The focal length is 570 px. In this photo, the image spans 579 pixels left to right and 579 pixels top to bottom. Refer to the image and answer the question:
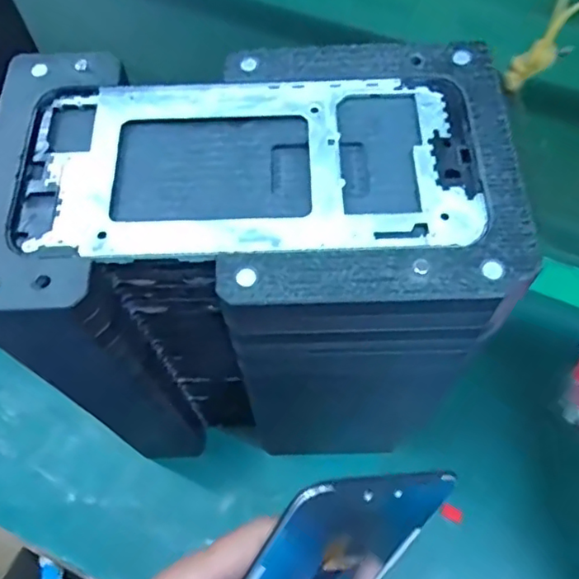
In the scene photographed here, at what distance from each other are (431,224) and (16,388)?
0.355 meters

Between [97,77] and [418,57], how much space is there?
0.410 ft

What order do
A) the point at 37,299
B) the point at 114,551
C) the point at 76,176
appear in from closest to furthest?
the point at 37,299 < the point at 76,176 < the point at 114,551

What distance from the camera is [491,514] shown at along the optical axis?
38.9 cm

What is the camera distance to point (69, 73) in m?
0.224

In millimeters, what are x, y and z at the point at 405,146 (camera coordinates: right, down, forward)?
(43, -53, 211)

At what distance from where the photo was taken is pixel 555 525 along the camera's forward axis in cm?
38.3

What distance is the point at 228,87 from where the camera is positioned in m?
0.220

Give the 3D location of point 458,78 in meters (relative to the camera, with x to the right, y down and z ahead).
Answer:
(0.064, -0.080, 0.219)

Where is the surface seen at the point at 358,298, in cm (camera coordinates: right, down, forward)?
(2.1, 0.3, 17.7)

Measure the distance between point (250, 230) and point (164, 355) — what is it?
0.108 meters

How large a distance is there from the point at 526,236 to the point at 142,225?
0.127 meters

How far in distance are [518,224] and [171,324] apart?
0.142 meters

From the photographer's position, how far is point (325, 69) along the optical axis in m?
0.222

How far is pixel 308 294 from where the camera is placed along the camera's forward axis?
0.585ft

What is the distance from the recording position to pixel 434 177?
20.1cm

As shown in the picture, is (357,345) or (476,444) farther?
(476,444)

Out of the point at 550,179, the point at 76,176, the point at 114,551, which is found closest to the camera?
the point at 76,176

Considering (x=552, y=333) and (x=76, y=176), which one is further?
(x=552, y=333)

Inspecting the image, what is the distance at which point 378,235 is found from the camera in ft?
0.628

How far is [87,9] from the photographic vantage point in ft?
1.950

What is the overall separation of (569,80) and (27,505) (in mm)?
728

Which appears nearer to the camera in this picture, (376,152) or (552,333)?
(376,152)
